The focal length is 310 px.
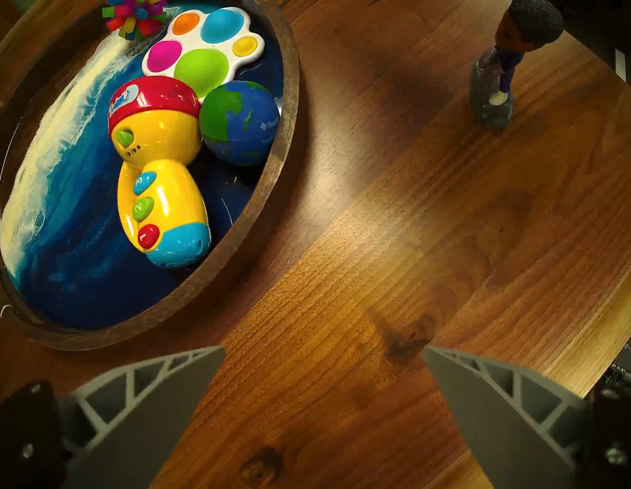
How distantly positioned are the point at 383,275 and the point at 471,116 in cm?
16.8

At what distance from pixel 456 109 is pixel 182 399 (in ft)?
0.996

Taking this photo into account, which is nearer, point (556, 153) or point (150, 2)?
point (556, 153)

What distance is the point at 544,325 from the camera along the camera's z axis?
8.69 inches

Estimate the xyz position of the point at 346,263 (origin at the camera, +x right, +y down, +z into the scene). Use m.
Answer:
(0.026, 0.016, 0.255)

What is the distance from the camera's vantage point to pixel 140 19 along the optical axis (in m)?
0.288

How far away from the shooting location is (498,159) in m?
0.254

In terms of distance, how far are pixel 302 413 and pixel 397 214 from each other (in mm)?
185

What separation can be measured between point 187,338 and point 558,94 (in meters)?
0.424

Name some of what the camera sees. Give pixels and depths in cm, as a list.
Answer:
- spiky ball [134, 10]: 28.3 cm

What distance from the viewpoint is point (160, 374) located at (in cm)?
7.7

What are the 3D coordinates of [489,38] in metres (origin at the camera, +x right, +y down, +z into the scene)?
(0.177, -0.215, 0.280)

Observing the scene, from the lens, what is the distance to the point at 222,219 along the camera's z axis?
26.8cm

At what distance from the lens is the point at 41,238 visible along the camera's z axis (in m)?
0.292

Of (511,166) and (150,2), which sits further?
(150,2)

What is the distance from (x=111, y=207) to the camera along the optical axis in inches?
11.26

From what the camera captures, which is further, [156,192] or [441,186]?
[441,186]

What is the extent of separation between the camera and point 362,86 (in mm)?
286
